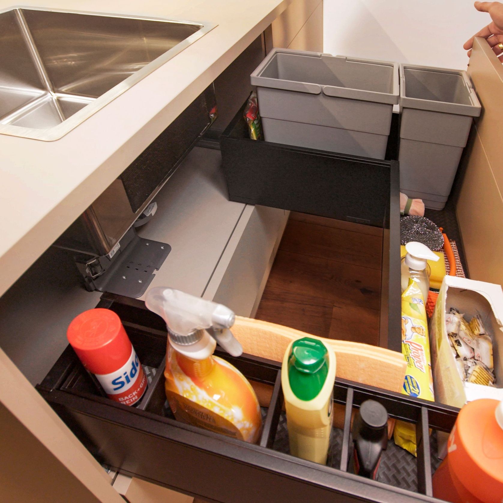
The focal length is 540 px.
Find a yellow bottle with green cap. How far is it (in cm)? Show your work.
Location: (308, 397)
Edge pixels: (307, 337), (311, 461)
Span in the image = √((311 - 307)² + (461 - 337)²) = 124 px
Physical span ≈ 15.6 cm
Depth = focal length × physical span / span in the image = 540 × 15.6 / 124 = 67.9 cm
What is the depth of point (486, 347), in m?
0.861
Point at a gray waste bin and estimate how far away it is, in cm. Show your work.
Location: (326, 101)
Edge pixels: (252, 83), (392, 112)
Span in the image = √((392 - 252)² + (112 - 83)²) = 143 px
Physical span ≈ 31.5 cm
Depth = focal length × physical span / span in the image = 540 × 31.5 / 143 = 119.0 cm
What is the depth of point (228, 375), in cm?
78.6
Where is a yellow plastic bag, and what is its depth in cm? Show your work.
Location: (414, 360)
Edge pixels: (411, 452), (416, 283)
Span in the image = √((416 - 411)² + (452 - 283)²) = 169 px
Physical span ≈ 27.1 cm
Depth = focal length × physical span / span in the image = 540 × 27.1 / 169 = 86.6 cm
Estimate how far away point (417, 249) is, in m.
0.914
